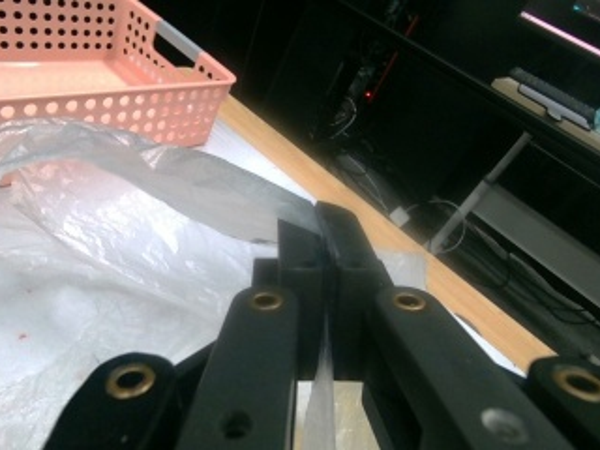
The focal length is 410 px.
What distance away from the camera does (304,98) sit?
154.9cm

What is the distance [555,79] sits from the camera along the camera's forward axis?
1.491 m

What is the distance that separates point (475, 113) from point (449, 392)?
1.729 m

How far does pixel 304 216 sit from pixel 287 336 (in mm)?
59

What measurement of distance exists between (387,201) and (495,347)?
4.947 feet

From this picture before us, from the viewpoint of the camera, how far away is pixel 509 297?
68.18 inches

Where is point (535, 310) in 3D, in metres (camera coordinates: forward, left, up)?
(1.738, -0.978, -0.356)

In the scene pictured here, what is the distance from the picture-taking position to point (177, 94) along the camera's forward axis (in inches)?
14.53

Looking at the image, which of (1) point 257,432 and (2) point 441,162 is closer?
(1) point 257,432

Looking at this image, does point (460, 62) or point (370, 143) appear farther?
point (370, 143)

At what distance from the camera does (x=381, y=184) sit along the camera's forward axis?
196.7cm

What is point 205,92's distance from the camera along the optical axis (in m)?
0.395

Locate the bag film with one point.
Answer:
(165, 177)

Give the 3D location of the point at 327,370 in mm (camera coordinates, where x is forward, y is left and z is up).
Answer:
(82, -5, -29)

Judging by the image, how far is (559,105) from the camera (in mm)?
1124

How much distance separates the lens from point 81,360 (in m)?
0.238

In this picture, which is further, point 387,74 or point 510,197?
point 387,74

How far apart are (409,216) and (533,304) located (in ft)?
2.087
